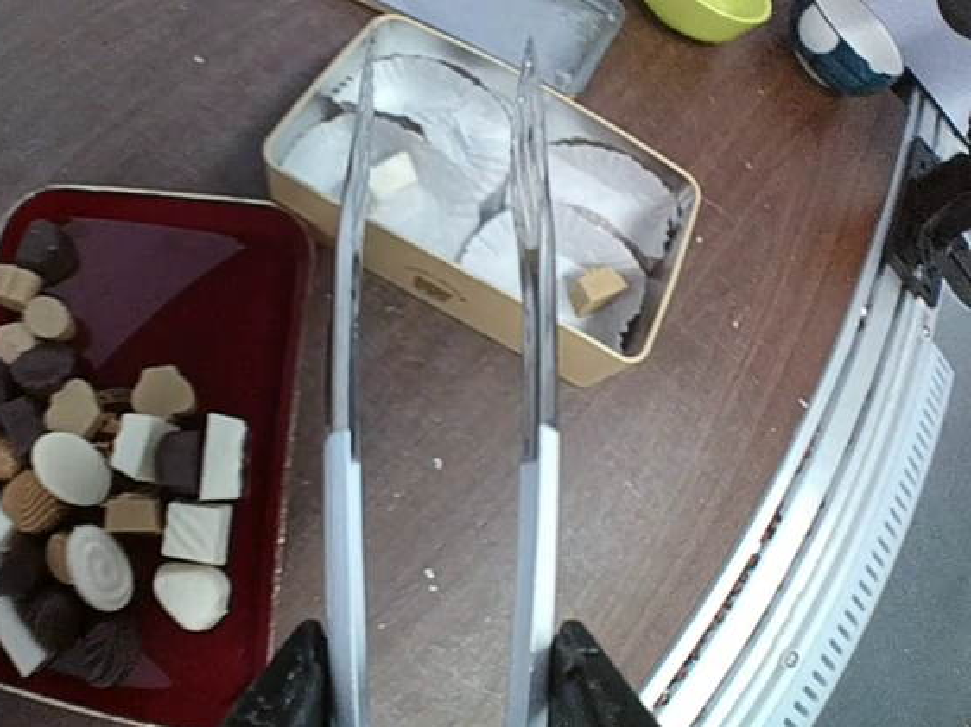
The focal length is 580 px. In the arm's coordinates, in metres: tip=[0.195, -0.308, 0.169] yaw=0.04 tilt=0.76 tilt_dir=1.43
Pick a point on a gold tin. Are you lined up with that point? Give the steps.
Gold tin: pixel (453, 301)
Where the gripper would land if lowered straight down: (377, 579)
Error right in the image ≈ 0.029 m
Error up in the image ≈ 0.124 m
Image right, in the arm's axes = (cos(yaw), sin(yaw)) = (cos(0.04), sin(0.04)) = (0.999, 0.040)
Image up, in the arm's axes = (-sin(yaw), cos(yaw)) = (-0.040, 0.999)
Move = error right × image right + error up × image up = 0.029 × (0.999, 0.040) + 0.124 × (-0.040, 0.999) = (0.024, 0.125) m
Target = tip + move = (0.195, -0.308) + (0.024, 0.125) = (0.219, -0.183) m
Distance to move = √(0.024² + 0.125²) = 0.127 m
Lined up (within 0.02 m)? 0.127 ≥ 0.02, so no
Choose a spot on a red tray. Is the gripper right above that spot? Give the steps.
Red tray: pixel (125, 263)
Where the gripper would land if lowered straight down: (377, 579)
Error right in the image ≈ -0.131 m
Error up in the image ≈ 0.140 m
Image right, in the arm's axes = (cos(yaw), sin(yaw)) = (cos(0.04), sin(0.04)) = (0.999, 0.040)
Image up, in the arm's axes = (-sin(yaw), cos(yaw)) = (-0.040, 0.999)
Move = error right × image right + error up × image up = -0.131 × (0.999, 0.040) + 0.140 × (-0.040, 0.999) = (-0.136, 0.135) m
Target = tip + move = (0.195, -0.308) + (-0.136, 0.135) = (0.059, -0.173) m
Distance to move = √((-0.136)² + 0.135²) = 0.192 m
Lined up (within 0.02 m)? 0.192 ≥ 0.02, so no
